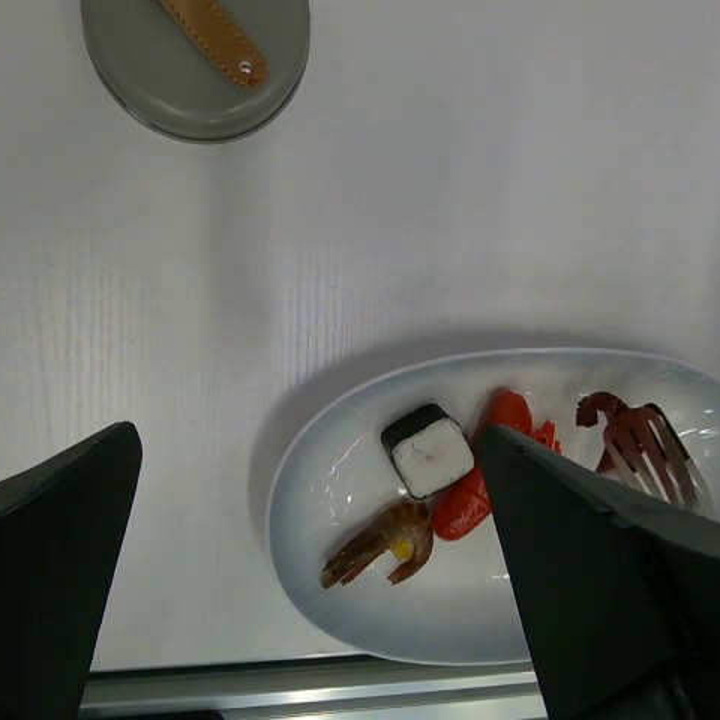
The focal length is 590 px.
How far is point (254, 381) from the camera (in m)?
0.326
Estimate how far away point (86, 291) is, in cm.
30.1
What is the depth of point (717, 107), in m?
0.345
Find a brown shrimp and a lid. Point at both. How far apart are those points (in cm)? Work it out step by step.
Brown shrimp: at (399, 531), depth: about 34.2 cm
Lid: at (179, 60), depth: about 27.0 cm
Difference across the image: about 26.4 cm
Depth difference = 34.2 - 27.0 = 7.2 cm
Distance = sqrt(difference across the image^2 + depth difference^2) = sqrt(26.4^2 + 7.2^2) = 27.4 cm
